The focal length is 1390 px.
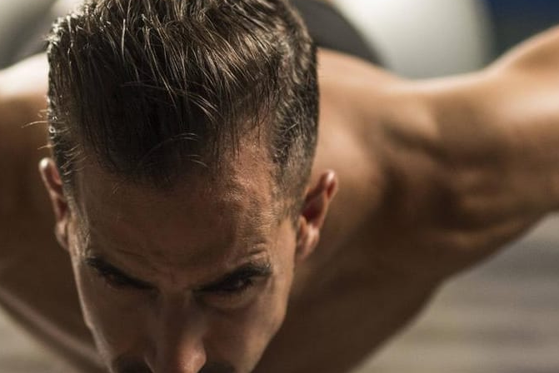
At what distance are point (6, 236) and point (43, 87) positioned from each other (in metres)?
0.14

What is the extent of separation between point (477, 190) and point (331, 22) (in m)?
0.56

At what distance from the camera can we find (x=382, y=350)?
1.81m

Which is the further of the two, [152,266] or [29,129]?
[29,129]

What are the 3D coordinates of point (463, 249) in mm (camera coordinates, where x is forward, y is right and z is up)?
(1284, 167, -57)

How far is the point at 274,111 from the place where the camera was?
0.97m

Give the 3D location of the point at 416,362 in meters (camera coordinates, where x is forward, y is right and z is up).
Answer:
(1.77, 0.17, -0.22)

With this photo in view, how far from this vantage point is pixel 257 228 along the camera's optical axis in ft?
3.16

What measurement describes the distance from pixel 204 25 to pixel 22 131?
0.29 metres

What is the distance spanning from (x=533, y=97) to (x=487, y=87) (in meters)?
0.04

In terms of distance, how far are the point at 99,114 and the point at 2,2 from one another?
5.16 feet

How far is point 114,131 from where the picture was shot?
0.92m

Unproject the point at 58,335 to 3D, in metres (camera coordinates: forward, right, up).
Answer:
(1.32, -0.21, -0.14)

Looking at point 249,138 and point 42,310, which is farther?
point 42,310

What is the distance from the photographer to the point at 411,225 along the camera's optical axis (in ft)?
4.09

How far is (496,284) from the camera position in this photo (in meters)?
2.24

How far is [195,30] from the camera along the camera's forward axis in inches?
37.1

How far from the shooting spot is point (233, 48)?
954 millimetres

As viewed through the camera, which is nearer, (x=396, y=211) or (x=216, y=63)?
(x=216, y=63)

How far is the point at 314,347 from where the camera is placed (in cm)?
134

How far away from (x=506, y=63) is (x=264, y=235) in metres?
0.42
